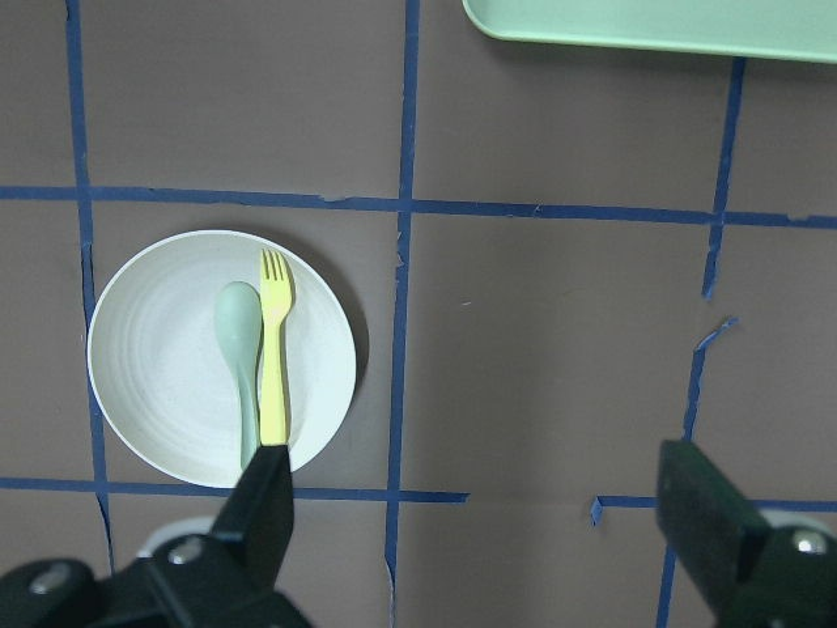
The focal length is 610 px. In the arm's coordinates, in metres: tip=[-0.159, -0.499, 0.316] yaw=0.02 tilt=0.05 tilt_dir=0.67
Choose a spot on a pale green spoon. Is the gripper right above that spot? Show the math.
Pale green spoon: at (237, 304)
Going straight down, the gripper lands at: (436, 291)
Offset right in the image ≈ -0.150 m
Offset up in the image ≈ -0.004 m
Image right, in the arm's axes = (cos(yaw), sin(yaw)) = (cos(0.02), sin(0.02)) = (1.000, 0.020)
Image up, in the arm's axes = (-sin(yaw), cos(yaw)) = (-0.020, 1.000)
Move = offset right × image right + offset up × image up = -0.150 × (1.000, 0.020) + (-0.004) × (-0.020, 1.000) = (-0.150, -0.007) m
Target = tip + move = (-0.159, -0.499) + (-0.150, -0.007) = (-0.309, -0.506) m
Distance to move = √((-0.150)² + (-0.007)²) = 0.150 m
Lined up (within 0.02 m)? 0.150 ≥ 0.02, so no
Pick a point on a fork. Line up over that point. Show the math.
Fork: at (277, 291)
Going straight down, the gripper lands at: (436, 291)
Offset right in the image ≈ -0.120 m
Offset up in the image ≈ 0.004 m
Image right, in the arm's axes = (cos(yaw), sin(yaw)) = (cos(0.02), sin(0.02)) = (1.000, 0.020)
Image up, in the arm's axes = (-sin(yaw), cos(yaw)) = (-0.020, 1.000)
Move = offset right × image right + offset up × image up = -0.120 × (1.000, 0.020) + 0.004 × (-0.020, 1.000) = (-0.120, 0.002) m
Target = tip + move = (-0.159, -0.499) + (-0.120, 0.002) = (-0.279, -0.497) m
Distance to move = √((-0.120)² + 0.002²) = 0.120 m
Lined up already (within 0.02 m)? 0.120 ≥ 0.02, so no
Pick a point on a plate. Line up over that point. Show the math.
Plate: at (164, 386)
Going straight down, the gripper lands at: (436, 291)
Offset right in the image ≈ -0.215 m
Offset up in the image ≈ -0.070 m
Image right, in the arm's axes = (cos(yaw), sin(yaw)) = (cos(0.02), sin(0.02)) = (1.000, 0.020)
Image up, in the arm's axes = (-sin(yaw), cos(yaw)) = (-0.020, 1.000)
Move = offset right × image right + offset up × image up = -0.215 × (1.000, 0.020) + (-0.070) × (-0.020, 1.000) = (-0.214, -0.074) m
Target = tip + move = (-0.159, -0.499) + (-0.214, -0.074) = (-0.373, -0.573) m
Distance to move = √((-0.214)² + (-0.074)²) = 0.226 m
Lined up already (within 0.02 m)? 0.226 ≥ 0.02, so no
